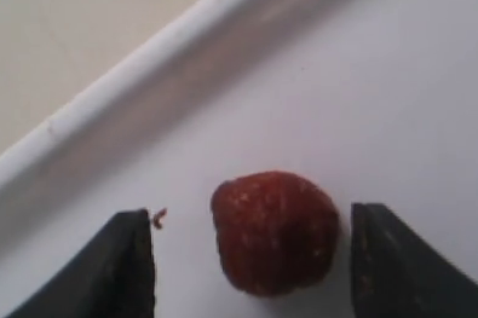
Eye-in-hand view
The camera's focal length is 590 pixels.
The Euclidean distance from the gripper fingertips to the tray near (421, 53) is 56 millimetres.
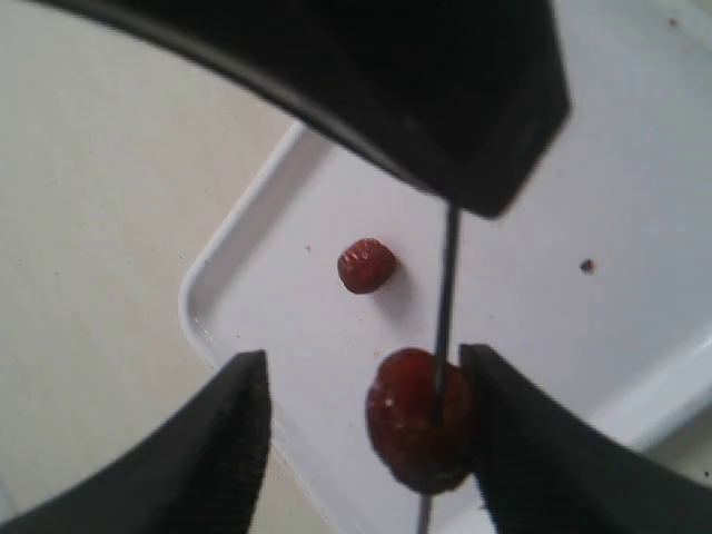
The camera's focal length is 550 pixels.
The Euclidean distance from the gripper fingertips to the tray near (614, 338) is 136 millimetres.
